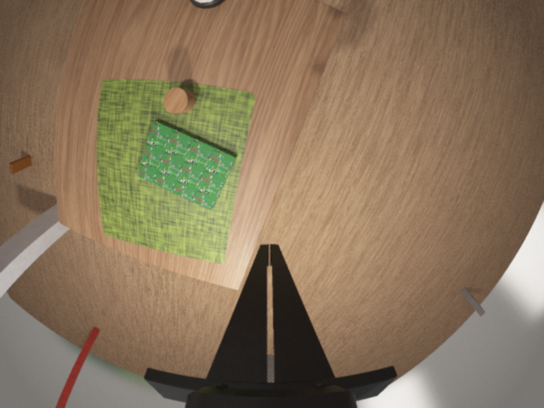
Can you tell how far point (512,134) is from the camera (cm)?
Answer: 124.5 cm.
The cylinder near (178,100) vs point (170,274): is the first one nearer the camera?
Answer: Yes.
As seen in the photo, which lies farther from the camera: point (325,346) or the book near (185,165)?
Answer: Point (325,346).
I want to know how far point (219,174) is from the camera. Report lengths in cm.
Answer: 47.0 cm.
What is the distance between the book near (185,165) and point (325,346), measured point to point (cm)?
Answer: 266.6 cm.
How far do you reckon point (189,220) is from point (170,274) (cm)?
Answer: 144.1 cm.
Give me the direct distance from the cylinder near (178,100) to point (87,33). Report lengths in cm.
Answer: 37.9 cm.
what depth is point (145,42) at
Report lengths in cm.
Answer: 34.7 cm.
